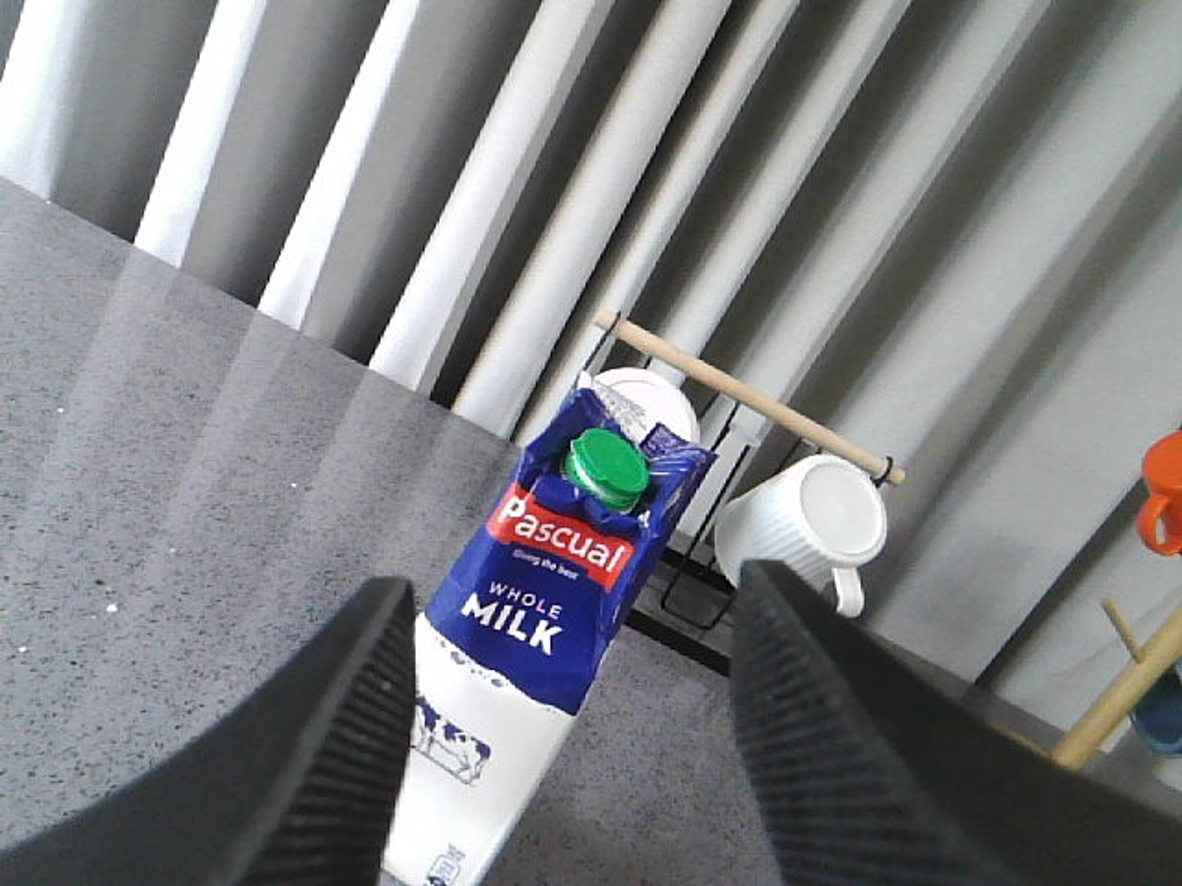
**Question:** Nudging the cup so it sits further from the image's vertical centre line means moving it which way, left or right?
**Answer:** right

**Question:** If a grayscale depth render shows close things white and distant things black, which would be whiter, the green cap at pixel (604, 462) or the cup?
**Answer:** the green cap

**Question:** Which side of the frame, right or left, holds the cup?
**Answer:** right

